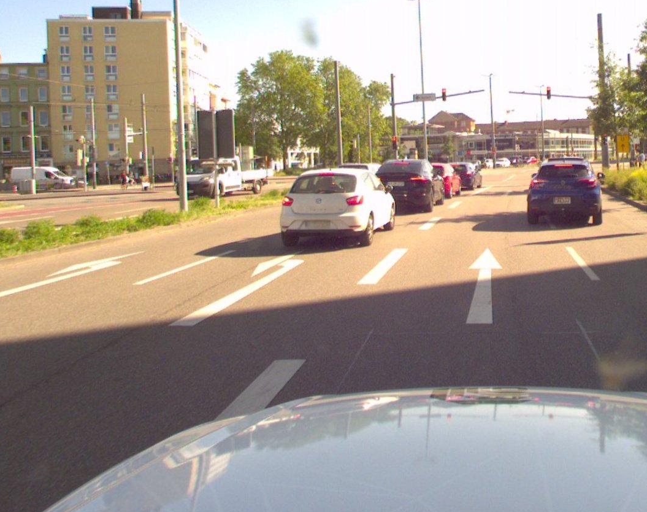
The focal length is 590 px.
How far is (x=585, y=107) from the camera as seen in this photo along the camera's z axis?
93.4 feet

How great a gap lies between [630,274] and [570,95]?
3207cm

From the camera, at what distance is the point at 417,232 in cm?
1280

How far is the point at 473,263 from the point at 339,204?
314cm

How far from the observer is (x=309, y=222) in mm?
11076

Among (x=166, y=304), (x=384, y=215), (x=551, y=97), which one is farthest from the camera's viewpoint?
(x=551, y=97)

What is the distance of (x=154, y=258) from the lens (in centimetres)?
1109

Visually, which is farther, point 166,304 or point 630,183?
point 630,183

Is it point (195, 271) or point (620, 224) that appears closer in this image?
point (195, 271)

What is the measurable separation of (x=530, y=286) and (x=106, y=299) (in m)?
4.92

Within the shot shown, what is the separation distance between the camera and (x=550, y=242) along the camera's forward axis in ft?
34.7

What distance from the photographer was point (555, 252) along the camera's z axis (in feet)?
30.9

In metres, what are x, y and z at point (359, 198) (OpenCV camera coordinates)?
(0.71, -1.02, 11.04)

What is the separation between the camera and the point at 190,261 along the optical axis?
10.5m

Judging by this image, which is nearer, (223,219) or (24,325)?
(24,325)

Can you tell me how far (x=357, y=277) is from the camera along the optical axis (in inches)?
327

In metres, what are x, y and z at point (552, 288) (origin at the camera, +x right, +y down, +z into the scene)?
(2.75, 0.43, 6.88)

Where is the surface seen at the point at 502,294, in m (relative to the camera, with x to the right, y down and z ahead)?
(2.05, 0.47, 6.66)

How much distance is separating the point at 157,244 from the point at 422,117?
116ft

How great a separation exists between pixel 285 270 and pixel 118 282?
212 centimetres

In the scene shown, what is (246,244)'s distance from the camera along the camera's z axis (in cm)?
1236

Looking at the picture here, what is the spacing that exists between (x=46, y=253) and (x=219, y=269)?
3841mm

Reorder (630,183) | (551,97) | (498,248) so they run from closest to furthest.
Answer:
(498,248) → (630,183) → (551,97)
